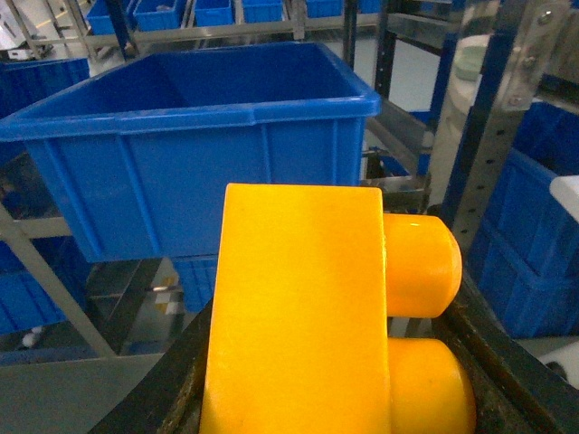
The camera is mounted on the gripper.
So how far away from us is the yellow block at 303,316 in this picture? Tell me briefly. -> It's roughly 72 mm from the lens.
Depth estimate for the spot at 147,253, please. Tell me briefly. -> Somewhere near 405 mm.
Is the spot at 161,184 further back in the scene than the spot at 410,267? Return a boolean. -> True
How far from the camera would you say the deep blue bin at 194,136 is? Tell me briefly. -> I'd estimate 321 mm.
